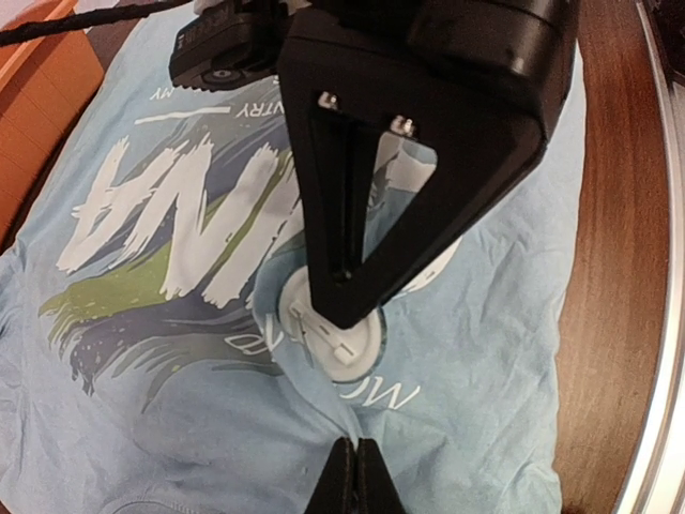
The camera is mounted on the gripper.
**In terms of distance to the camera, which is greater: pixel [516, 317] or pixel [134, 248]?**
I'd go with pixel [134, 248].

**In terms of distance to the camera, which is greater: pixel [348, 176] or pixel [214, 228]?**
I'd go with pixel [214, 228].

**I'd like the distance from the camera to pixel [400, 372]. No need to be exact.**
154 millimeters from the camera.

**So how far away from us is pixel [132, 344] in this picture? No need to be exact.**
About 163 millimeters.

**Give the depth of pixel [455, 324] relative to the camera. No need to be exact.**
159 millimeters from the camera.

**Now find how far pixel [134, 248] is from pixel [132, 344]. No need to be exact.**
About 70 millimeters apart.

